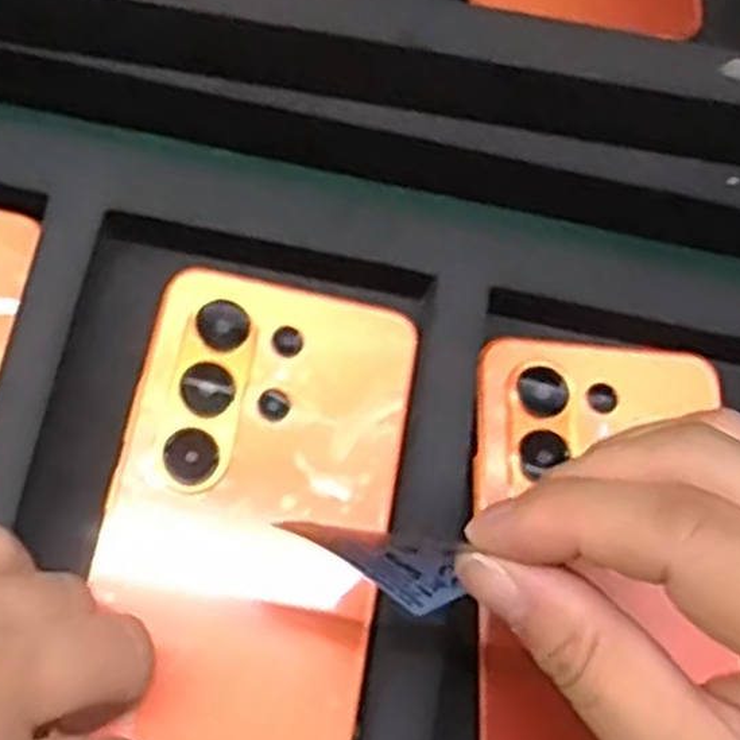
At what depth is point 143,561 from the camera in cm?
27.0

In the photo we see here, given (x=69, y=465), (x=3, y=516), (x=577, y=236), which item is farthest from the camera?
(x=577, y=236)

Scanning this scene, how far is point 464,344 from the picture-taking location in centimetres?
29.6

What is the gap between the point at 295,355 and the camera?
29.4 centimetres

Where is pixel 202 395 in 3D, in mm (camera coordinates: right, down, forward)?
(-48, 7, 284)

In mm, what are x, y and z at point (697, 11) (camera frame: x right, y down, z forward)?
(105, -115, 315)

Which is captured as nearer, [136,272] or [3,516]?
[3,516]

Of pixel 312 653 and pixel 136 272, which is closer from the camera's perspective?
pixel 312 653

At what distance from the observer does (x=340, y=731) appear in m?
0.267

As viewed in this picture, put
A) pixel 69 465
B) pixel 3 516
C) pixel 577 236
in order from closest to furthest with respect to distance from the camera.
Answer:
pixel 3 516 → pixel 69 465 → pixel 577 236

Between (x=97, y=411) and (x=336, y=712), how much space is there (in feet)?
0.357

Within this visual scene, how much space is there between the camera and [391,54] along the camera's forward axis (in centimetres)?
33.4

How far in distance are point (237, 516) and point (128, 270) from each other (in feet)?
0.280

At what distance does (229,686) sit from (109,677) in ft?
0.188

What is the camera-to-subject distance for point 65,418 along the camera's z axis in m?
0.289

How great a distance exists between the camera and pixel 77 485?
281 millimetres

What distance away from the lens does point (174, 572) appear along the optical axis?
0.271m

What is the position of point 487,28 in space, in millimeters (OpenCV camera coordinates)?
(35, -102, 292)

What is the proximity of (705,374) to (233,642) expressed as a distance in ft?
0.544

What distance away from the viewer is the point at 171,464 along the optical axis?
10.89 inches

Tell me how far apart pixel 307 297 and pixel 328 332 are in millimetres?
13

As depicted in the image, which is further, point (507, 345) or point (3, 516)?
point (507, 345)

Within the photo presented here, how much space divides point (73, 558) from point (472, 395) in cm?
12.3
